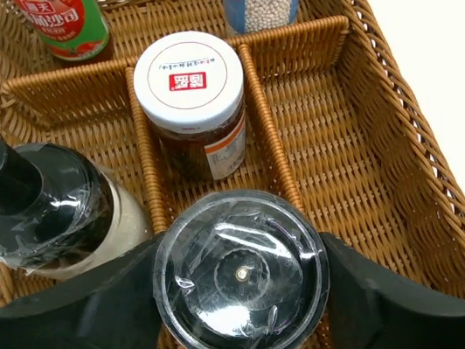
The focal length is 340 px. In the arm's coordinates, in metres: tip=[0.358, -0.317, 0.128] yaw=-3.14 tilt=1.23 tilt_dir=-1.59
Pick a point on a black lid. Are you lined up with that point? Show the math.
Black lid: at (12, 182)
Where the gripper would land, going straight down: (245, 240)
Gap right in the image: about -0.087 m
Gap up in the image: about 0.014 m
Image right, in the arm's axes = (cos(yaw), sin(yaw)) = (cos(-3.14), sin(-3.14)) = (-1.000, -0.002)
Image up, in the arm's axes = (-sin(yaw), cos(yaw)) = (0.002, -1.000)
Move = gap right * image right + gap up * image up = -0.087 * (-1.000, -0.002) + 0.014 * (0.002, -1.000) = (0.087, -0.014) m
Goal = tip + move = (0.358, -0.317) + (0.087, -0.014) = (0.445, -0.331) m
Length of the move = sqrt(0.087^2 + (-0.014)^2) = 0.088 m
Lined up (within 0.02 m)? 0.088 >= 0.02, so no
